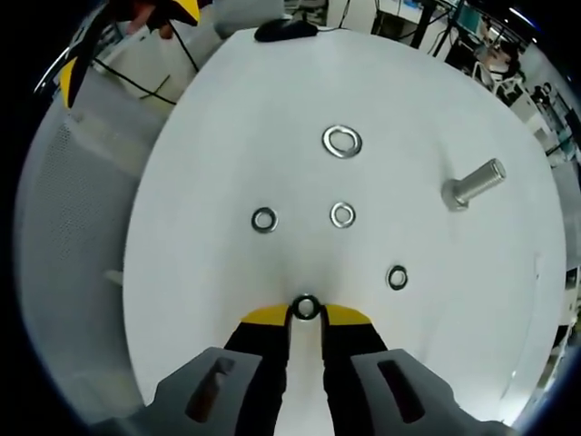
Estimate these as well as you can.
If someone at the camera is told to take the leftmost of the two, which do they pick, the large bolt at (458, 193) or the small washer at (263, 211)? the small washer
A tray lid slides in from the camera's right side. Which is hidden first: the small washer at (263, 211) or the large bolt at (458, 193)? the large bolt
